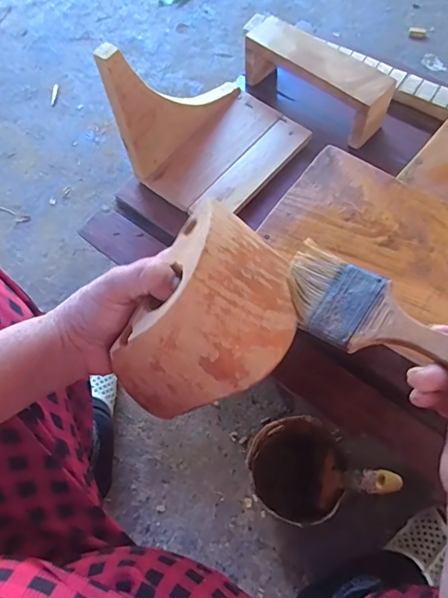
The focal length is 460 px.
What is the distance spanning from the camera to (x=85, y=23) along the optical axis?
3.588ft

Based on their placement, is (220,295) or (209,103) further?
(209,103)

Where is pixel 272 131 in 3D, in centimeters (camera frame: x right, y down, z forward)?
(6.7, -23.3, 64.5)

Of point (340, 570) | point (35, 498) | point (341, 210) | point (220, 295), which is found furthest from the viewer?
point (340, 570)

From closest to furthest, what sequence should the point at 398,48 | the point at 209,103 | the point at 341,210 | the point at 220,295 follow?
the point at 220,295, the point at 341,210, the point at 209,103, the point at 398,48

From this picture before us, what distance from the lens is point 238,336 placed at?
0.302 meters

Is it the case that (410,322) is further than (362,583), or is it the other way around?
(362,583)

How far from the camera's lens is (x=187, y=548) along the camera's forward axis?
1.988 ft

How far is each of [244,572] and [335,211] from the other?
1.530 ft

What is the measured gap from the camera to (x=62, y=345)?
0.297 meters

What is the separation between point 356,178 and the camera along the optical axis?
470 millimetres

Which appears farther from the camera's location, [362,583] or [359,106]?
[359,106]

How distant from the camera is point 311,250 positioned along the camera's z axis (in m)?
0.349

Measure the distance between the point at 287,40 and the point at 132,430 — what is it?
0.594 metres

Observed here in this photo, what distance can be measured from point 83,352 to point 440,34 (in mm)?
1108

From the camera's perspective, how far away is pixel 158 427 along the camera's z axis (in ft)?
2.213

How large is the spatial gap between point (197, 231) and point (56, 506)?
22.7cm

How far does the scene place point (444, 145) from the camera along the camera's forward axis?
554mm

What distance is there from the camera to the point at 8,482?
0.321m

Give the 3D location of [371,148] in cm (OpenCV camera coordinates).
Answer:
(21.3, -21.8, 66.7)

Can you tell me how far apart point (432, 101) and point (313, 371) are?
437 mm

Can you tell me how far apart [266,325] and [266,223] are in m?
0.165

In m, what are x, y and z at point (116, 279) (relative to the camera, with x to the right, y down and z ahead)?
(-0.068, -0.012, 0.291)
